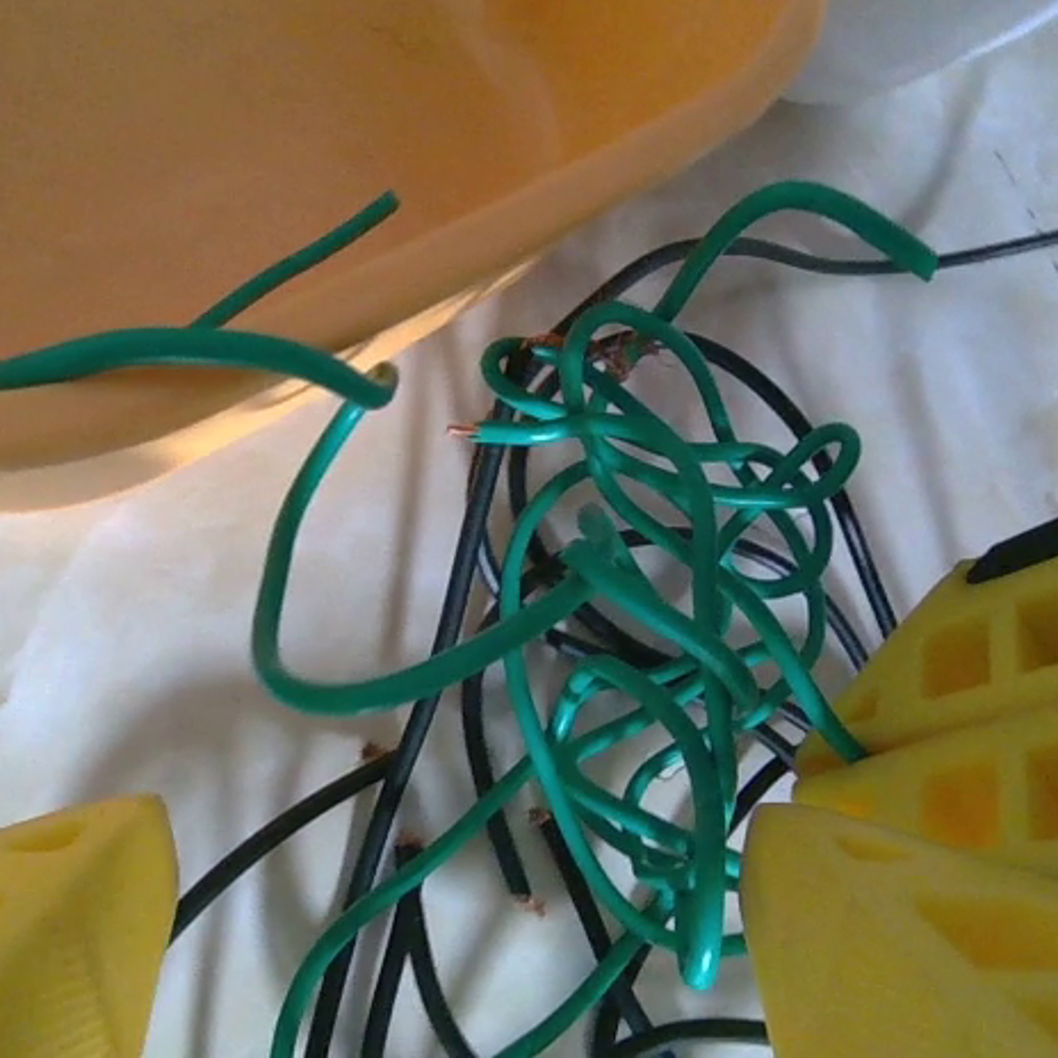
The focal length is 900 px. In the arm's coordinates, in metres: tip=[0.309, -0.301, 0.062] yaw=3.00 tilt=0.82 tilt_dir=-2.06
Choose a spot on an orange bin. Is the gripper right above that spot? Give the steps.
Orange bin: at (194, 169)
Where the gripper would land: (358, 831)
Gap right in the image ≈ -0.033 m
Gap up in the image ≈ 0.104 m
Image right, in the arm's axes = (cos(yaw), sin(yaw)) = (cos(3.00), sin(3.00)) = (-0.990, 0.141)
Image up, in the arm's axes = (-sin(yaw), cos(yaw)) = (-0.141, -0.990)
Move = gap right × image right + gap up × image up = -0.033 × (-0.990, 0.141) + 0.104 × (-0.141, -0.990) = (0.018, -0.108) m
Target = tip + move = (0.309, -0.301) + (0.018, -0.108) = (0.327, -0.409) m
Distance to move = √(0.018² + (-0.108)²) = 0.109 m
Lined up (within 0.02 m)? 0.109 ≥ 0.02, so no
